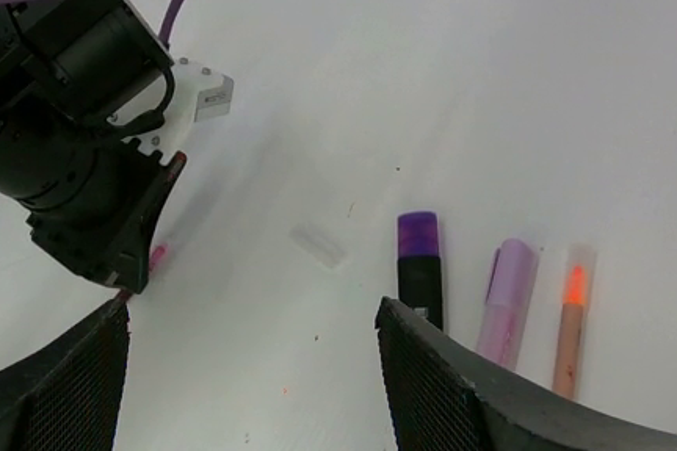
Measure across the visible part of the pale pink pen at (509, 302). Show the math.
Physical span ~ 2.5 cm
Opposite edges: (486, 298), (527, 306)
Span in pixels = sqrt((527 - 486)**2 + (306 - 298)**2) = 42 px
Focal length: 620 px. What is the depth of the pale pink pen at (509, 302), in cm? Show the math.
Depth = focal length * physical span / span in pixels = 620 * 2.5 / 42 = 36.9 cm
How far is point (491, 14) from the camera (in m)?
0.483
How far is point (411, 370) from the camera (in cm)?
11.8
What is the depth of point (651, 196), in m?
0.374
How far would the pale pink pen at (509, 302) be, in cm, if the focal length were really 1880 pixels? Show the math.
Depth = focal length * physical span / span in pixels = 1880 * 2.5 / 42 = 111.9 cm
